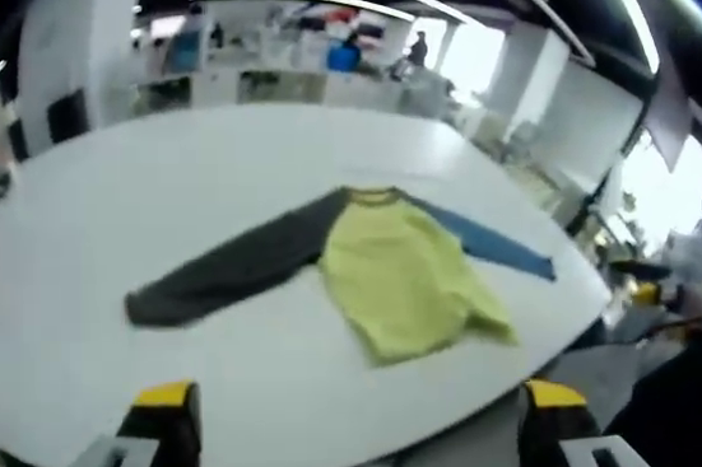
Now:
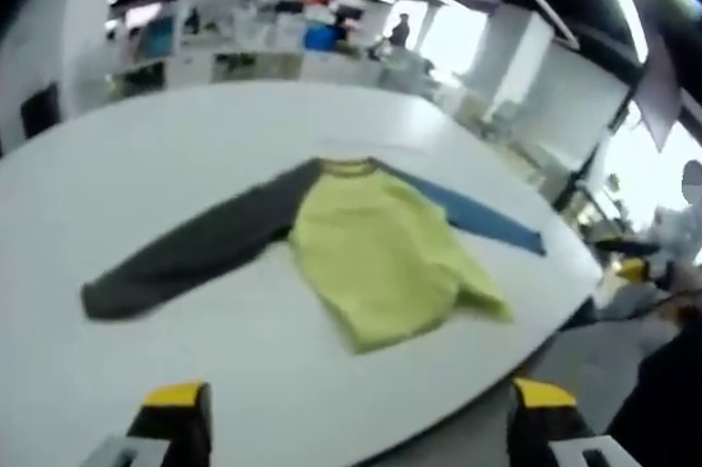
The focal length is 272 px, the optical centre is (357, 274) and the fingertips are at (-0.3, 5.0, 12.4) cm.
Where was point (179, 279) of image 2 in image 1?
[217, 296]
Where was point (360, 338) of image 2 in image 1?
[380, 353]
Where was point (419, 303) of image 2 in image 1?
[433, 326]
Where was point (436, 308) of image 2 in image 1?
[448, 331]
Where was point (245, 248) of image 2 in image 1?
[278, 271]
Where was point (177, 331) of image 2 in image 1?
[216, 342]
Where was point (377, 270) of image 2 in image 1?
[397, 295]
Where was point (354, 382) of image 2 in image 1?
[371, 392]
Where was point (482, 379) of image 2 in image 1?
[487, 395]
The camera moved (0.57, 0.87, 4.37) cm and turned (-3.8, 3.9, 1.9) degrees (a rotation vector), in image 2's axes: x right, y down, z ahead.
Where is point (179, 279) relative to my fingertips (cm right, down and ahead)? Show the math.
Same point in image 1: (217, 296)
Lens distortion: too large to triangulate
Estimated depth ≈ 27.6 cm
Right of the camera ≈ -21.4 cm
Down from the camera ≈ 0.6 cm
From the fingertips = (right, down, depth) - fingertips = (-21.4, 0.6, 27.6) - (-0.3, 5.0, 12.4) = (-21.1, -4.4, 15.2) cm
Between the fingers? no
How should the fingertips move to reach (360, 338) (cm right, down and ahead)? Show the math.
Same point in image 1: (380, 353)
Lens distortion: small
Without the rotation = (380, 353) rotated by (3.8, -3.9, -1.9) degrees = (363, 333)
Parallax in y = 333 - 338 = -5 px, too small to triangulate
Estimated depth ≈ 29.9 cm
Right of the camera ≈ 0.4 cm
Down from the camera ≈ 7.2 cm
From the fingertips = (right, down, depth) - fingertips = (0.4, 7.2, 29.9) - (-0.3, 5.0, 12.4) = (0.7, 2.2, 17.5) cm
Between the fingers? no
